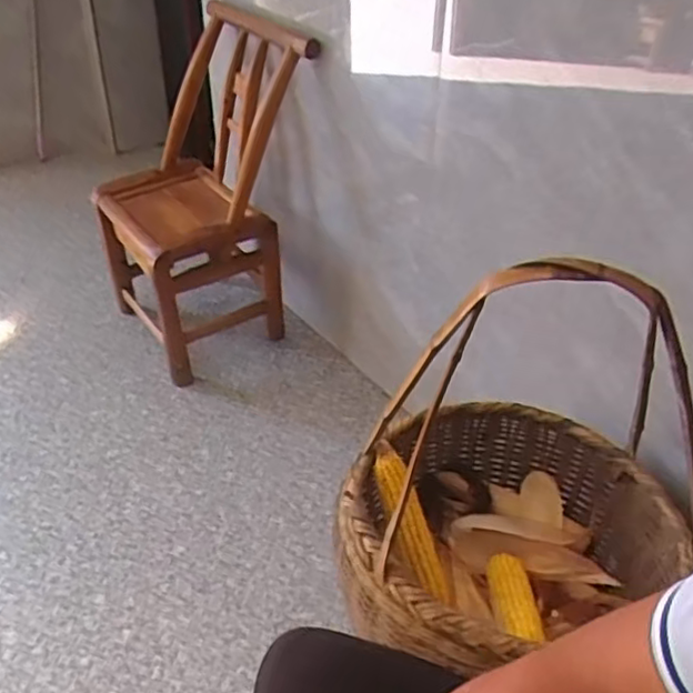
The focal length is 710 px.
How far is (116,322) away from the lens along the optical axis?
1.530m

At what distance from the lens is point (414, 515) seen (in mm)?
849

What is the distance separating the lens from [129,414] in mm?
1322

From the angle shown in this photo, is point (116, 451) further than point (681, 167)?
Yes

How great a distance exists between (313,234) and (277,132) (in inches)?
8.56

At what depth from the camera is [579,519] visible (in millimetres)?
981

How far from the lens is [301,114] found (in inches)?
50.35

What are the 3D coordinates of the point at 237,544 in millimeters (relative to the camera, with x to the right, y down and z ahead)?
(-172, 311, 1108)

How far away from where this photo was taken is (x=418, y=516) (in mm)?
852

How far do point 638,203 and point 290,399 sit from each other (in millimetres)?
787

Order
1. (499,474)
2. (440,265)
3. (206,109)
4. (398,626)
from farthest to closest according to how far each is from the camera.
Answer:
(206,109)
(440,265)
(499,474)
(398,626)

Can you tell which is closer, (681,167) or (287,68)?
(681,167)

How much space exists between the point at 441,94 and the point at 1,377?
0.993 metres

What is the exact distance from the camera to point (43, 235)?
1809mm

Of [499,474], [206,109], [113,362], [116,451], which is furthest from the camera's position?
[206,109]

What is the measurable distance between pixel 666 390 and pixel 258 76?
881 mm

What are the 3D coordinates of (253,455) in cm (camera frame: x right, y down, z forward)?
(-16.5, 19.5, 125.9)

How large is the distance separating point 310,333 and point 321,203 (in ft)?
0.971

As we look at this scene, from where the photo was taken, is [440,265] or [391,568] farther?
[440,265]

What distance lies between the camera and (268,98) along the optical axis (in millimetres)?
1235

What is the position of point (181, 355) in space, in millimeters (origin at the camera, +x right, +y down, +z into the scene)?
(-317, 18, 1354)

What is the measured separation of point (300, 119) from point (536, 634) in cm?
93.3

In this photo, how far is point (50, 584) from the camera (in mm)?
1034
